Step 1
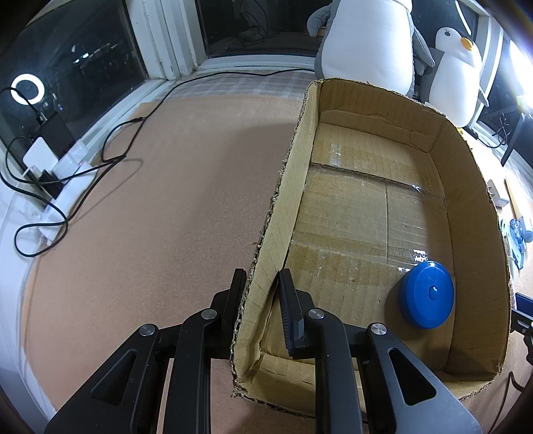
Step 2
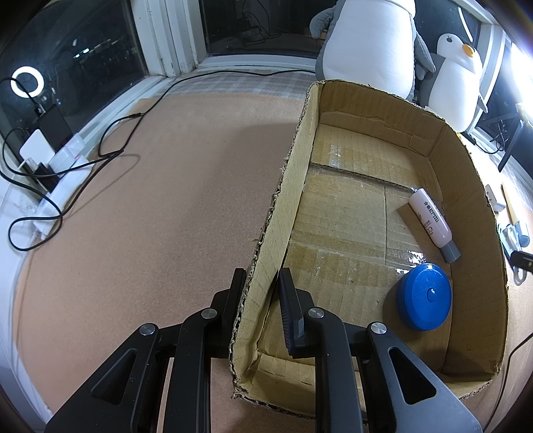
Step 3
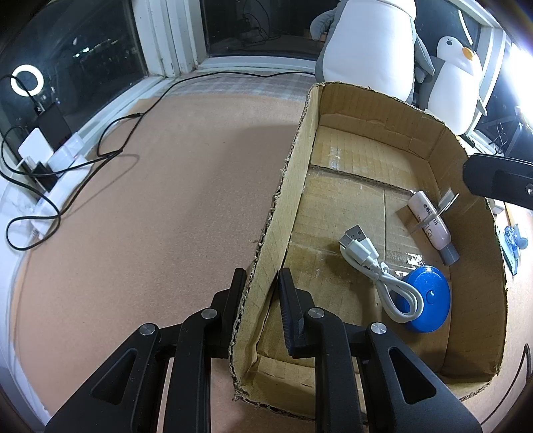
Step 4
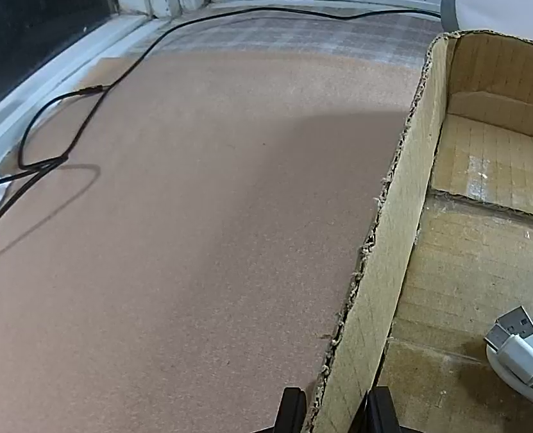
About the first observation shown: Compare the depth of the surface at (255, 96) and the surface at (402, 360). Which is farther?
surface at (255, 96)
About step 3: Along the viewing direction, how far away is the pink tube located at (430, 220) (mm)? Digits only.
134
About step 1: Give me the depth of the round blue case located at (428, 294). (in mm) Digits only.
98
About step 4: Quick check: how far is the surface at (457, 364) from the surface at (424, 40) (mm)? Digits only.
317
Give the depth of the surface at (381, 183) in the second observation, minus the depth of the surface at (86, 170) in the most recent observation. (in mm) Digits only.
-83
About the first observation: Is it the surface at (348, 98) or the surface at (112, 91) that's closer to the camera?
surface at (348, 98)
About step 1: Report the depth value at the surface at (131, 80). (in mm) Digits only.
316
